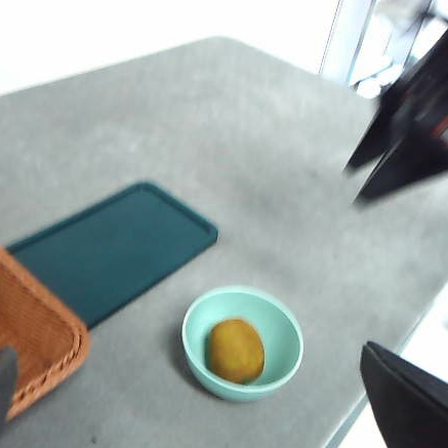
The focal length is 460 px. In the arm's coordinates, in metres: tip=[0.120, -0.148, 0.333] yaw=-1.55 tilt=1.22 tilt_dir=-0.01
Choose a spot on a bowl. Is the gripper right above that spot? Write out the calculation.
Bowl: at (282, 348)
Going straight down, the gripper lands: below the image
Offset right in the image ≈ 0.116 m
Offset up in the image ≈ 0.225 m
Image right, in the arm's axes = (cos(yaw), sin(yaw)) = (cos(-1.55), sin(-1.55)) = (0.021, -1.000)
Image up, in the arm's axes = (-sin(yaw), cos(yaw)) = (1.000, 0.021)
Move = offset right × image right + offset up × image up = 0.116 × (0.021, -1.000) + 0.225 × (1.000, 0.021) = (0.227, -0.111) m
Target = tip + move = (0.120, -0.148) + (0.227, -0.111) = (0.347, -0.259) m
Distance to move = √(0.227² + (-0.111)²) = 0.253 m
Lined up (within 0.02 m)? 0.253 ≥ 0.02, so no
